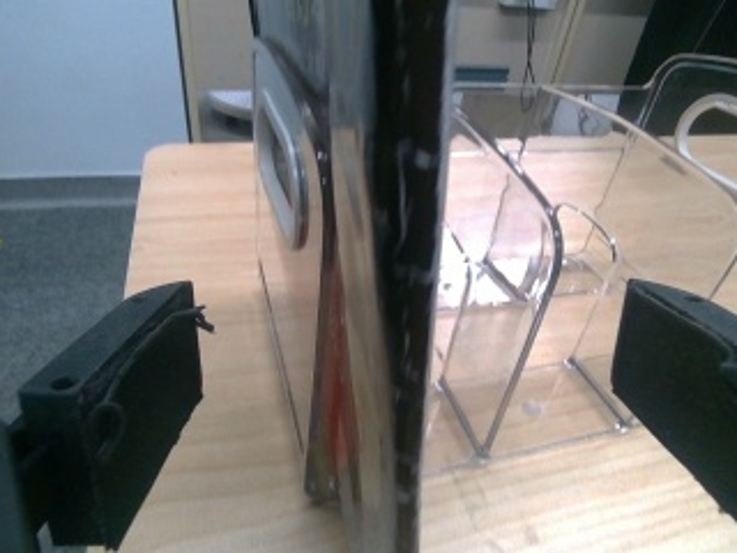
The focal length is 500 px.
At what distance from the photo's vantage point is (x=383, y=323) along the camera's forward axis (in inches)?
2.42

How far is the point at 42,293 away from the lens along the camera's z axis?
1166 mm

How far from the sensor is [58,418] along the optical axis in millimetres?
60

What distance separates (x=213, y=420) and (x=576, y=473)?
16.8 centimetres

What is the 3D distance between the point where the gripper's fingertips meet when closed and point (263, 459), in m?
0.135

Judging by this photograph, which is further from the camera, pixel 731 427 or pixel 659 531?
pixel 659 531

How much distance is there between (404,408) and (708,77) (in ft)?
0.962

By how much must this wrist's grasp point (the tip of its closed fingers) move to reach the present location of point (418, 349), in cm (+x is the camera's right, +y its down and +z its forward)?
(0.0, 0.1, -5.1)

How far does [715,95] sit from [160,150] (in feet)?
1.348

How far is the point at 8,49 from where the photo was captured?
1244 millimetres

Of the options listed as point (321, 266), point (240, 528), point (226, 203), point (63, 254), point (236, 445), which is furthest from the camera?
point (63, 254)

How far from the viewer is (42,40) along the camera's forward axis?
49.19 inches

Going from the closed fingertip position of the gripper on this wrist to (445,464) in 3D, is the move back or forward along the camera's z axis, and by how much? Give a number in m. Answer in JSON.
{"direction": "forward", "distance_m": 0.109}

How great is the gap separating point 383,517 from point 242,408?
163 millimetres

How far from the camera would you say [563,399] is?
0.262m

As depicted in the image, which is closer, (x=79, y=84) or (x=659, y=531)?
(x=659, y=531)

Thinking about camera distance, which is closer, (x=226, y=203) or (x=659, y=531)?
(x=659, y=531)

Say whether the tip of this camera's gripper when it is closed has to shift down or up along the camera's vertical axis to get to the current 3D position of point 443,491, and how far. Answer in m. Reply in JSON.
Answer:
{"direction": "down", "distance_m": 0.084}

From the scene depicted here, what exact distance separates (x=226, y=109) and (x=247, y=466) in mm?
1979

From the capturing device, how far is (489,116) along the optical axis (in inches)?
11.54

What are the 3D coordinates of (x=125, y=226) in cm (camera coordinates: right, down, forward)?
(-70.7, -14.4, 142.6)

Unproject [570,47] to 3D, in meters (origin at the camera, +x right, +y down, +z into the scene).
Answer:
(0.653, -0.745, 1.638)

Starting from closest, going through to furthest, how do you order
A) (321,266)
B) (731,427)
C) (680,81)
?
(731,427) < (321,266) < (680,81)

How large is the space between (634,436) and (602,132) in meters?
0.184

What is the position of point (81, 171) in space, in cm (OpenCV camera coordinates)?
(-86.7, -31.6, 147.5)

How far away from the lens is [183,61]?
53.22 inches

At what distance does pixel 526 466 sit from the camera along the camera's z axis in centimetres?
22.8
